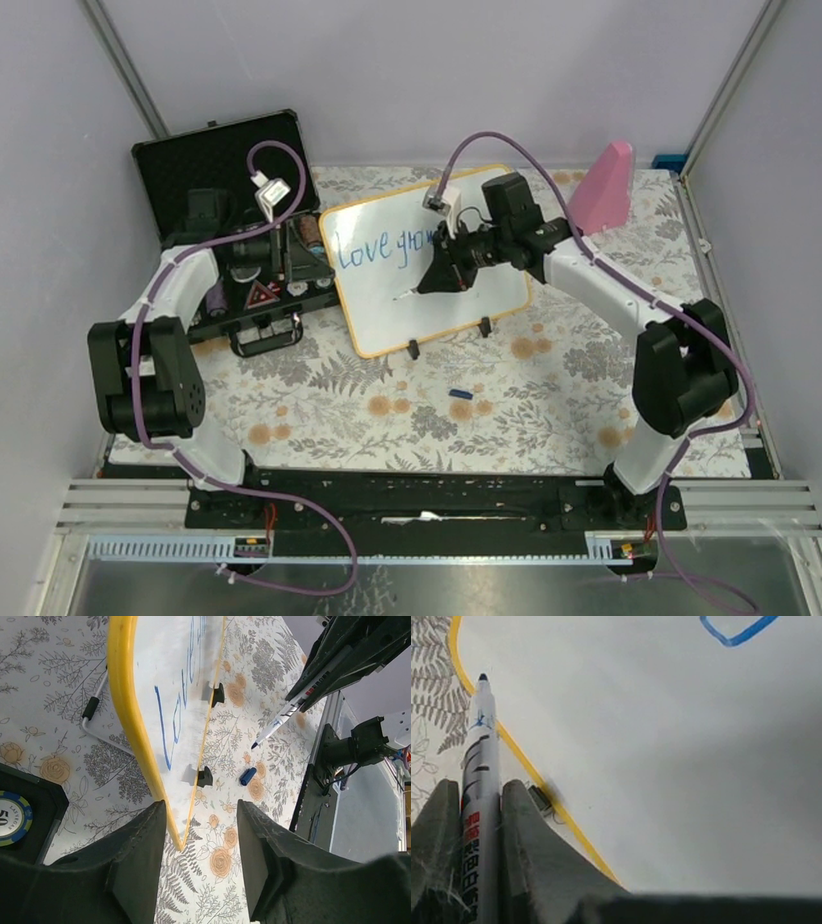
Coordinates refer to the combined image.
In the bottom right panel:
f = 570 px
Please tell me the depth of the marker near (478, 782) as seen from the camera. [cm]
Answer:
13.1 cm.
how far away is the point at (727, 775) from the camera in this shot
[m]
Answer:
0.212 m.
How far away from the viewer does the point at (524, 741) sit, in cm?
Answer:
30.1 cm.
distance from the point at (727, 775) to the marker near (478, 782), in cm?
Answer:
10.6 cm.
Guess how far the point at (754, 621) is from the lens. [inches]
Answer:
6.9 in.
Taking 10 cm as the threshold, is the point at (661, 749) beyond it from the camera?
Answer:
Yes.
